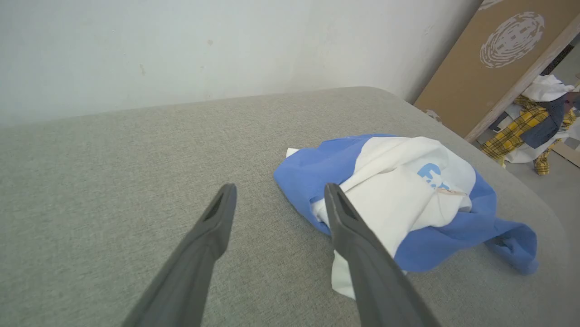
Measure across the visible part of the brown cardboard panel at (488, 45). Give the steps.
Real size ≈ 23.1 cm
Opposite edges: (467, 26), (521, 75)
Size in the image = √((521 - 467)² + (75 - 26)²) = 73 px
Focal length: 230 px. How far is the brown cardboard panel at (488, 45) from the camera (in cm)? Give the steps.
Distance from the camera = focal length × real size / size in the image = 230 × 23.1 / 73 = 72.8 cm
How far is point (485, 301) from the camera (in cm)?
20.1
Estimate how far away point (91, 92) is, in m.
0.38
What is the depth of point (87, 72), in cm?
35.5
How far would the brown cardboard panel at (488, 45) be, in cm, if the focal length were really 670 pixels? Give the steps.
Distance from the camera = focal length × real size / size in the image = 670 × 23.1 / 73 = 212.0 cm
